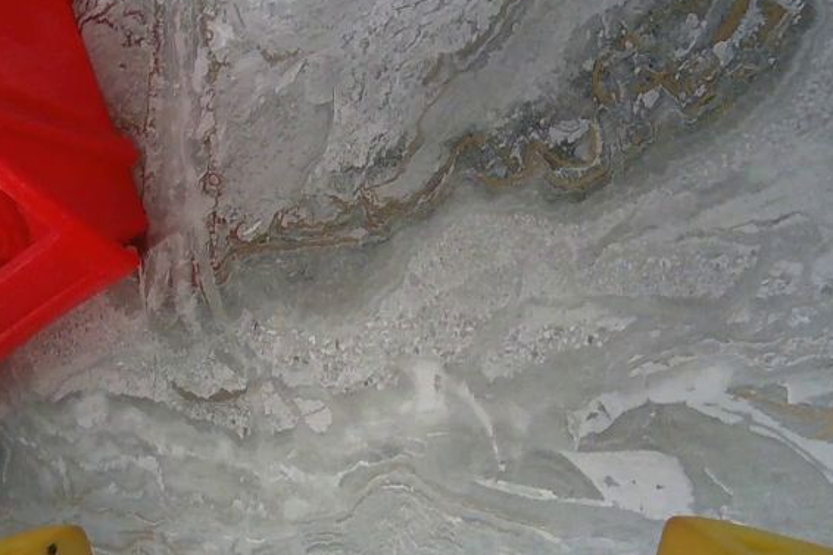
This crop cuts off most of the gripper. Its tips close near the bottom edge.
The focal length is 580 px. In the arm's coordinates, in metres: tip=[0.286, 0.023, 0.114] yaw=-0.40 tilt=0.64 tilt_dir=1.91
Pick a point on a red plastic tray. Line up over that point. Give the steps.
Red plastic tray: pixel (30, 273)
Where the gripper would land: (517, 445)
Offset right in the picture: about -0.173 m
Offset up in the picture: about 0.063 m
Picture right, in the arm's axes = (cos(yaw), sin(yaw)) = (cos(-0.40), sin(-0.40)) = (0.921, -0.389)
Picture up, in the arm's axes = (-sin(yaw), cos(yaw)) = (0.389, 0.921)
Move = offset right * picture right + offset up * picture up = -0.173 * (0.921, -0.389) + 0.063 * (0.389, 0.921) = (-0.135, 0.125) m
New position = tip + move = (0.286, 0.023) + (-0.135, 0.125) = (0.151, 0.148) m
Distance to move = sqrt((-0.135)^2 + 0.125^2) = 0.184 m
Lined up already (within 0.02 m)? 0.184 >= 0.02, so no
